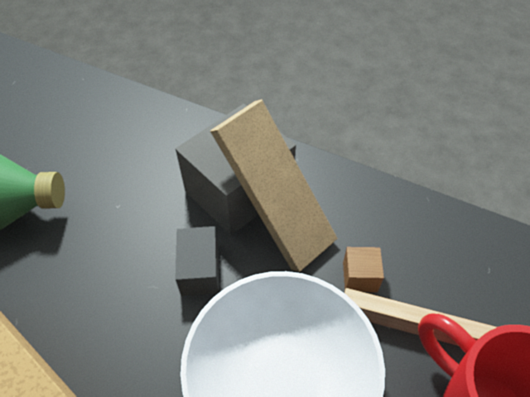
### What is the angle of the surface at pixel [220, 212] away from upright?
0°

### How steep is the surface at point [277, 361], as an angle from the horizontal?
0°

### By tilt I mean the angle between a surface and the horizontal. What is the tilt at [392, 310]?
1°

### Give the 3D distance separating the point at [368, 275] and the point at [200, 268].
0.126 meters

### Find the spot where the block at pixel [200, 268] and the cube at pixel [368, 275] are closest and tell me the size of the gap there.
0.100 meters

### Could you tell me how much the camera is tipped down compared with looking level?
55°

